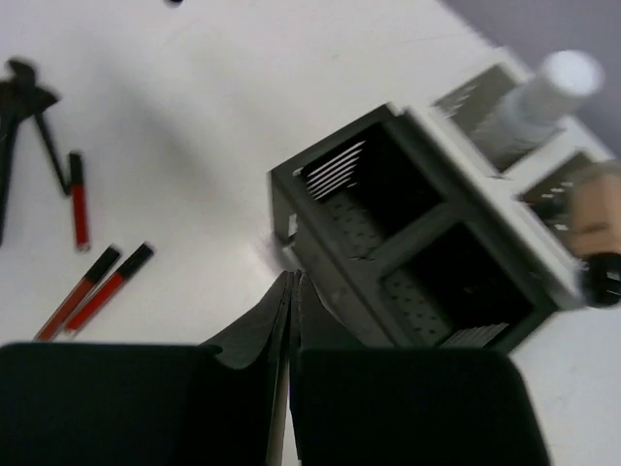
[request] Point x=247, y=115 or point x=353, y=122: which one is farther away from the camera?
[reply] point x=247, y=115
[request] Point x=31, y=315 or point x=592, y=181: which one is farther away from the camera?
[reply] point x=31, y=315
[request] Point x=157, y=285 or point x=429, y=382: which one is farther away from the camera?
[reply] point x=157, y=285
